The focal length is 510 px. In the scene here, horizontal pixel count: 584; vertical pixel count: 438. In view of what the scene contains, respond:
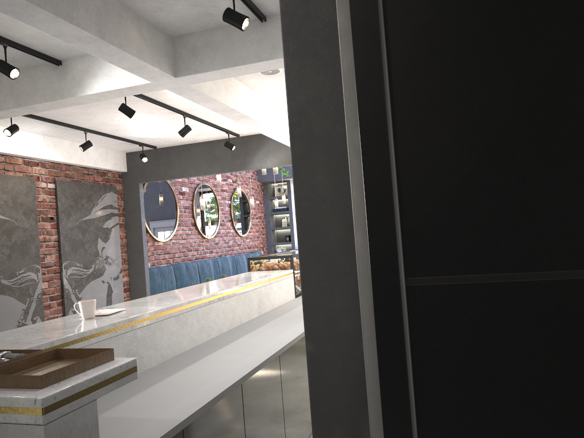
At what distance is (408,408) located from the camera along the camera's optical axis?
966 millimetres

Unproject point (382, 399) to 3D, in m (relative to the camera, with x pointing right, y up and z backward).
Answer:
(0.18, -0.34, -0.98)

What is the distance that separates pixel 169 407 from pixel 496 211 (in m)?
1.61

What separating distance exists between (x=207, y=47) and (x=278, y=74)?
122 cm

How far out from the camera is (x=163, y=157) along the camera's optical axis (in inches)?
306

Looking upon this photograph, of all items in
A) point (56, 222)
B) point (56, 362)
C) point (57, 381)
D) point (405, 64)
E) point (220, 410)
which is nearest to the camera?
point (405, 64)

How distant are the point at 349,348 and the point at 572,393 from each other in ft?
1.34

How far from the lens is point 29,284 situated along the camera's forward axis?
6.06 meters

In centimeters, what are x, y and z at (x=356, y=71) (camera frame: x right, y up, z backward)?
(13, 30, -99)

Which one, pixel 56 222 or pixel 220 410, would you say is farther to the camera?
pixel 56 222

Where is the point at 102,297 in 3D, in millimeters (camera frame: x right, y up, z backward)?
(-2727, -1059, -7274)

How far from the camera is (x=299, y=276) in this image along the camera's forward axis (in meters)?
5.45

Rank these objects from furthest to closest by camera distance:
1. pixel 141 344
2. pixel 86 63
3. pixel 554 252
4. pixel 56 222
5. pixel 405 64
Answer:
1. pixel 56 222
2. pixel 86 63
3. pixel 141 344
4. pixel 405 64
5. pixel 554 252

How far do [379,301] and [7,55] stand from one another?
386cm

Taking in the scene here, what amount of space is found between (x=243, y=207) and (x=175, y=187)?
314 cm

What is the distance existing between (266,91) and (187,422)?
391cm

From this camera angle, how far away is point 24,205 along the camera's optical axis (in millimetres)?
6073

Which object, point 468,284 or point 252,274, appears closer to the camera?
point 468,284

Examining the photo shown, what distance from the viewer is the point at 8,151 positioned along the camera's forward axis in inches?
230

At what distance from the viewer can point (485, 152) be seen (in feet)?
3.08

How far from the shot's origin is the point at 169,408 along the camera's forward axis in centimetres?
204

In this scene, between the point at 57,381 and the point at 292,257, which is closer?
the point at 57,381

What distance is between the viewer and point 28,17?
8.33ft
